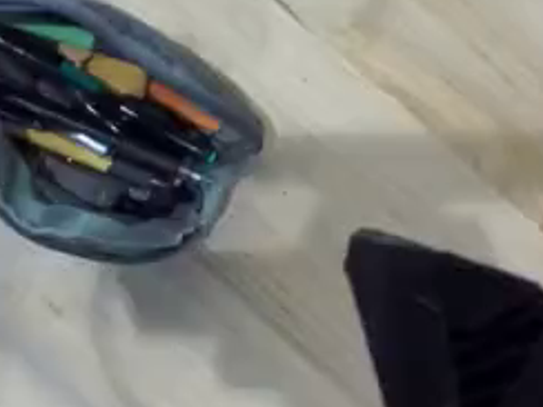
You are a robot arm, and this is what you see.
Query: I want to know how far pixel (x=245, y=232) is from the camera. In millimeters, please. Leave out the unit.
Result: 451
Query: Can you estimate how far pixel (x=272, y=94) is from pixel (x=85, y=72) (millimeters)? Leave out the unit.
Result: 103
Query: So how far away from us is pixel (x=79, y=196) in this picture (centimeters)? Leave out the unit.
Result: 42.0
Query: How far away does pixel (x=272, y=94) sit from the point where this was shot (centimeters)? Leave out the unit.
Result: 44.5
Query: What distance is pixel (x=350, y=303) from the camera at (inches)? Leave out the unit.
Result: 17.9
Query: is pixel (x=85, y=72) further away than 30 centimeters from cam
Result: yes
